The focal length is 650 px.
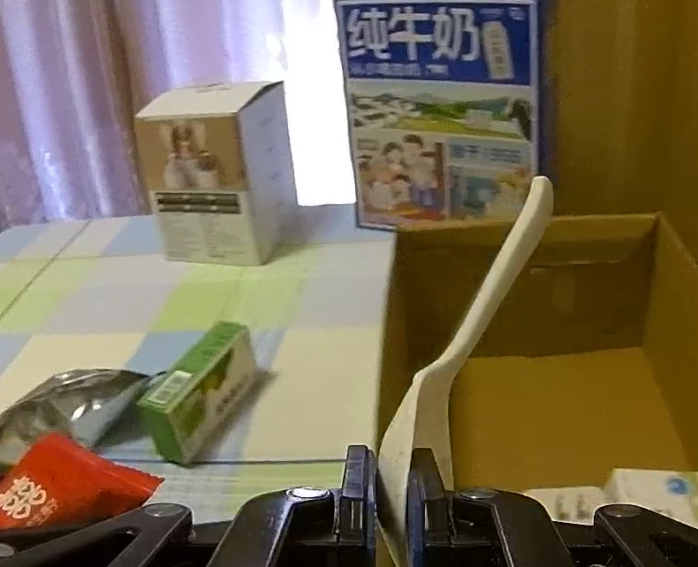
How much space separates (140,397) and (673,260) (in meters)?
0.427

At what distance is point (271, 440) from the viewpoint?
50.7 centimetres

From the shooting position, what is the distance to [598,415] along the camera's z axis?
1.579 ft

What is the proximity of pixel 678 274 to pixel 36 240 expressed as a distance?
83.3cm

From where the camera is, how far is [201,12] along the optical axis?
156.3 centimetres

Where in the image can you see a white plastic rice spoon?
[460,349]

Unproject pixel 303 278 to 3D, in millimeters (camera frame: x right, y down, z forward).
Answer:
(-49, -5, 718)

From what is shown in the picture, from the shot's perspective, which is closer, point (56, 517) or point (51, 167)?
point (56, 517)

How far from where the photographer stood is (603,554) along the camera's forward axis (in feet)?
0.257

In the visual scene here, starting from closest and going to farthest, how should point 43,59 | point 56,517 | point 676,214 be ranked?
point 56,517 < point 676,214 < point 43,59

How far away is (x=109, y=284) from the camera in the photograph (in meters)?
0.754

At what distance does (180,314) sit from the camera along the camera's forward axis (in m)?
0.682

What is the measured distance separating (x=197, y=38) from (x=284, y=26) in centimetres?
22.9

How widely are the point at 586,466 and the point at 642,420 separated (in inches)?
2.70

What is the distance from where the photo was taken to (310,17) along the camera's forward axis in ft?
5.061

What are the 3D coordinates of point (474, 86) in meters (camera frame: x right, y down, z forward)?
(0.126, -0.201, 0.648)

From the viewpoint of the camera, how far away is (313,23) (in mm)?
1550

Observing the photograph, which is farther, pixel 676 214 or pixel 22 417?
pixel 676 214
